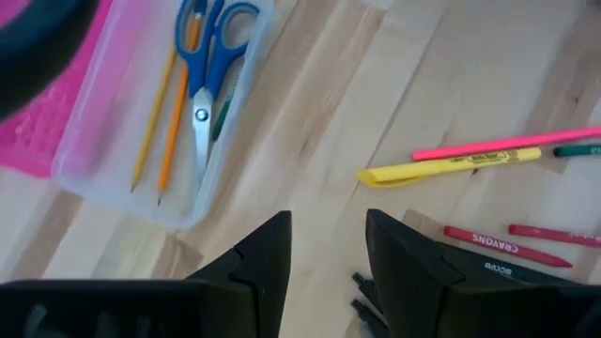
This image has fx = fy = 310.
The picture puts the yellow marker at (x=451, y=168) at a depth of 23.4 centimeters.
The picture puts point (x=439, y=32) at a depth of 25.5 centimeters.
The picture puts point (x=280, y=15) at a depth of 27.8 centimeters.
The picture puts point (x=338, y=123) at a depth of 25.7 centimeters.
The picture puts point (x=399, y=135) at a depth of 24.9 centimeters.
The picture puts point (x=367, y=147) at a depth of 25.1 centimeters.
